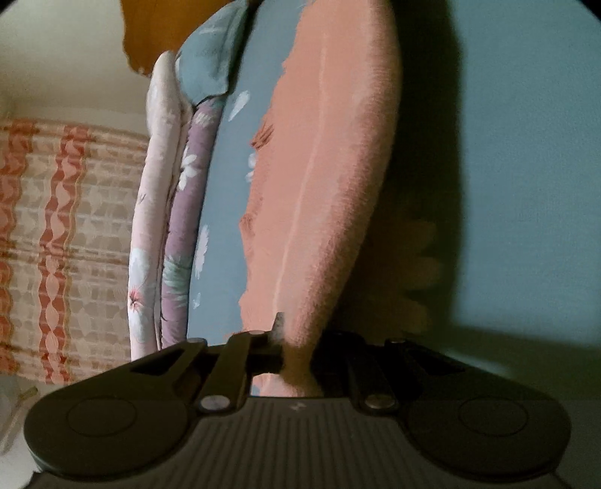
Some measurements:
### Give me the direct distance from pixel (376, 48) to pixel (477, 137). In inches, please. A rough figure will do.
3 in

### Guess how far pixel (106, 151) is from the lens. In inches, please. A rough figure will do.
74 in

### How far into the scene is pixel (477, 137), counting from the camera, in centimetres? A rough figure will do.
12 cm

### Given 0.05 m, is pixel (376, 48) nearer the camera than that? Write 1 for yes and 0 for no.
0

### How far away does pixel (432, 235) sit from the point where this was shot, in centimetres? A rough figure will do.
14 cm

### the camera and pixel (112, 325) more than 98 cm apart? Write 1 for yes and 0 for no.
1

